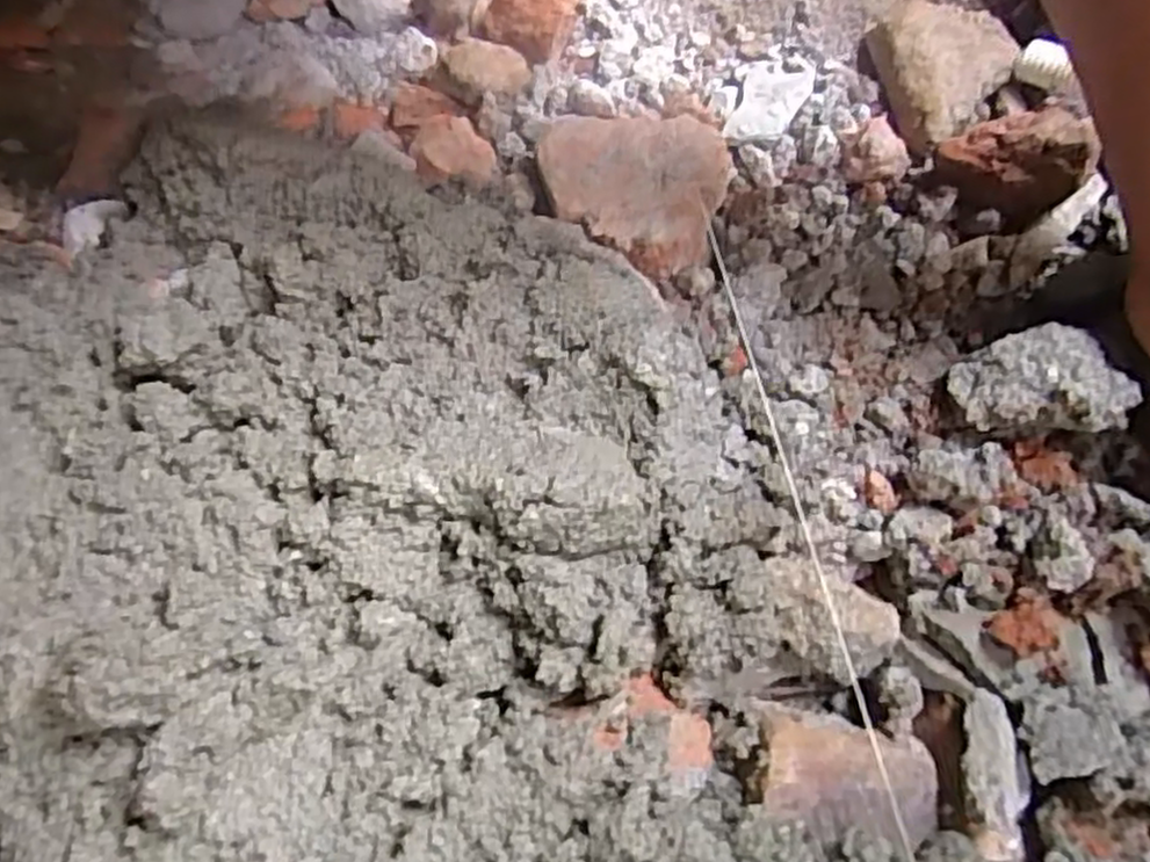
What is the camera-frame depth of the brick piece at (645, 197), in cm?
42.0
